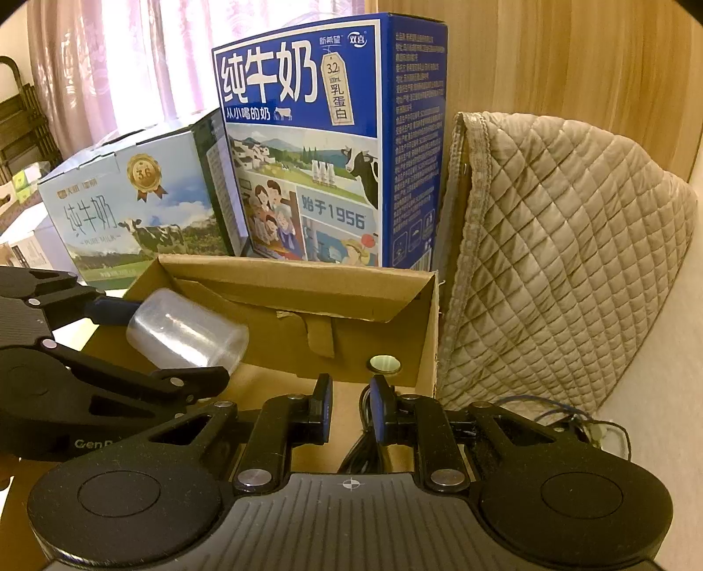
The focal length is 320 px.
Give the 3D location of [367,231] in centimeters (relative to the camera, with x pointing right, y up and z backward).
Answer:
(1.4, 6.2, -27.5)

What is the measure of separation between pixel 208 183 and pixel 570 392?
680mm

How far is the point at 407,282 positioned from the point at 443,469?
14.1cm

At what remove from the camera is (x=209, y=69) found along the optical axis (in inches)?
36.95

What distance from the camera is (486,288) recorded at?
391mm

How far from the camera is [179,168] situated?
28.5 centimetres

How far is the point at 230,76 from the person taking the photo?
0.848 feet

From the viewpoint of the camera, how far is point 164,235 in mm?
343

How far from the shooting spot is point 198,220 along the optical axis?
33.2 cm

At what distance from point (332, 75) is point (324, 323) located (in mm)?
182

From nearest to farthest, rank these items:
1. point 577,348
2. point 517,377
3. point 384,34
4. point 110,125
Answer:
1. point 384,34
2. point 577,348
3. point 517,377
4. point 110,125

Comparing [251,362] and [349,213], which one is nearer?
[349,213]

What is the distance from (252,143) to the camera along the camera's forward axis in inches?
11.78

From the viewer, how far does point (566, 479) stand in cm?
4.9

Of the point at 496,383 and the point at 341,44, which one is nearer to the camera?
the point at 341,44

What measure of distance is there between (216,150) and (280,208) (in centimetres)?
10.0

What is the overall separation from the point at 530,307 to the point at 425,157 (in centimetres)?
25.7

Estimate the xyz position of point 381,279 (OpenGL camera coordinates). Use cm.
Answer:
(1.8, 1.5, -19.4)

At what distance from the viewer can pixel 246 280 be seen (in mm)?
218

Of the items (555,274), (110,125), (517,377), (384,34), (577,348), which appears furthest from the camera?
(110,125)

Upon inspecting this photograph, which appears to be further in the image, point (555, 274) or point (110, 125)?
point (110, 125)

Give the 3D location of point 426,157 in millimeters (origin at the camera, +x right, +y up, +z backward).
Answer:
(65, 126, -258)

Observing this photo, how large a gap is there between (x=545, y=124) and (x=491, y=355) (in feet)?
1.071
